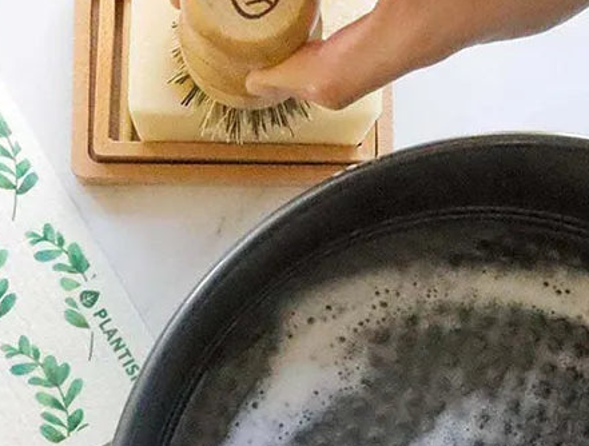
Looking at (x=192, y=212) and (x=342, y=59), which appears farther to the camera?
(x=192, y=212)

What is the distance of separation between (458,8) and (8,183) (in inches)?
9.4

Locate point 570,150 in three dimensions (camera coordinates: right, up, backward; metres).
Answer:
(0.11, 0.03, -0.49)

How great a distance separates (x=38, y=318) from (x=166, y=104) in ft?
0.40

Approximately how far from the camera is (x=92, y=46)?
1.89 ft

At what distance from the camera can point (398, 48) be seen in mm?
449

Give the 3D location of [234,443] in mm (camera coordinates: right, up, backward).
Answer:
(-26, -94, -521)

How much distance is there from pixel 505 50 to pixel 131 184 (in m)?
0.19

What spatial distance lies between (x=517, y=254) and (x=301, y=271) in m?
0.10

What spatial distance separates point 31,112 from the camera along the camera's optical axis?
585 millimetres

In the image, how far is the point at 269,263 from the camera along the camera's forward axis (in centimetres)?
51

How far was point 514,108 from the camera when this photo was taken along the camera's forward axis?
60 centimetres

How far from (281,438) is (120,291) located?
4.2 inches

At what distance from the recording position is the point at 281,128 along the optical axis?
54cm

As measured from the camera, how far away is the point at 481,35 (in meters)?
0.45

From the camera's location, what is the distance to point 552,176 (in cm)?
52

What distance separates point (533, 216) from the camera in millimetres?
543

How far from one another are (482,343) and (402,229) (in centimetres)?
6

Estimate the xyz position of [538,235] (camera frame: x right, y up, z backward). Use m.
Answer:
(0.11, -0.01, -0.55)

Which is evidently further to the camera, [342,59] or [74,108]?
[74,108]

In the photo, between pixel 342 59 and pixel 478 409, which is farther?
pixel 478 409
